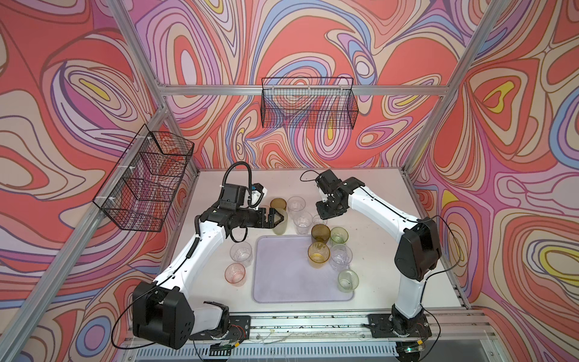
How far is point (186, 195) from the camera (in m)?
1.178
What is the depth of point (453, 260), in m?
0.921
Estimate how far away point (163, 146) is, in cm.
98.7
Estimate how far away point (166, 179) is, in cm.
94.6
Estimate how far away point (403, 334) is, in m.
0.676
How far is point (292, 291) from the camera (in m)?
0.827
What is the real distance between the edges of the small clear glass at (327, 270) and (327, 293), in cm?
8.0
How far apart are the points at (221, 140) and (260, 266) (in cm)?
65.2
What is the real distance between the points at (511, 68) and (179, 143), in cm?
113.9
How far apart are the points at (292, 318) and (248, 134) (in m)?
0.825
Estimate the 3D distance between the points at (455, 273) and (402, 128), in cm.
68.1
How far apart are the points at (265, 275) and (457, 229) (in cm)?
79.1
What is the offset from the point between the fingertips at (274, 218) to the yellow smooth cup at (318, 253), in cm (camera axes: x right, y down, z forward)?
17.5, 15.9, 11.3
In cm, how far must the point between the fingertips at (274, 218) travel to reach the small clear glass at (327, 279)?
32.3
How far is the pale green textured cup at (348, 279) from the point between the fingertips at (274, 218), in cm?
37.2
